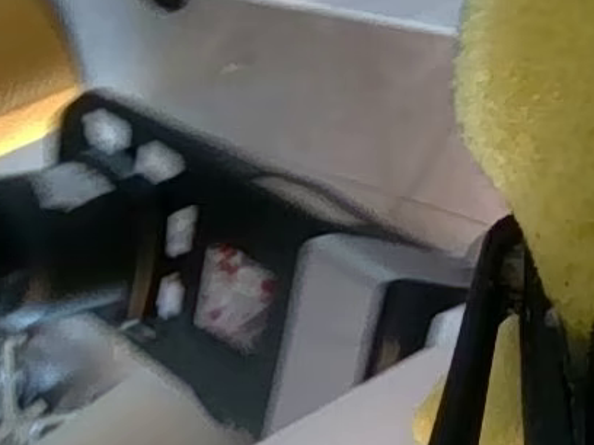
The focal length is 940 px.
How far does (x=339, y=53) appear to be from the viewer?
1684 millimetres

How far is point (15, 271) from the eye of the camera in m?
0.532

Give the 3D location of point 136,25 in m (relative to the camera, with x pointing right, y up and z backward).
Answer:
(-0.323, 0.412, -2.104)

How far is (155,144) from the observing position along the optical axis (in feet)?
1.935

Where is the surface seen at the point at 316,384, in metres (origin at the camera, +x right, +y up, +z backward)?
(0.012, -0.089, -0.514)

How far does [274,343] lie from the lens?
21.15 inches

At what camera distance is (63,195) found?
0.563 m

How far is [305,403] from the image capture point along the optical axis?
524 millimetres

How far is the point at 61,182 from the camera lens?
0.577 meters

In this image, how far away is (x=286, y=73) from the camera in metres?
1.810

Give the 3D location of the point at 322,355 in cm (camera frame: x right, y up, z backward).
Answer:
(1.5, -7.2, -50.7)

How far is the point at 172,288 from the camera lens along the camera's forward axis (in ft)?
1.951
